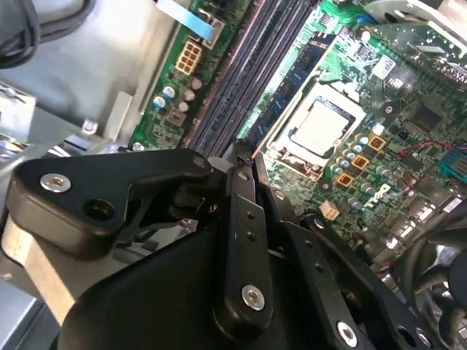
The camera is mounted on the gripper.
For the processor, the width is 1 inch.
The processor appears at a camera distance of 8 inches.
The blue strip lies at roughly 6 inches from the camera.
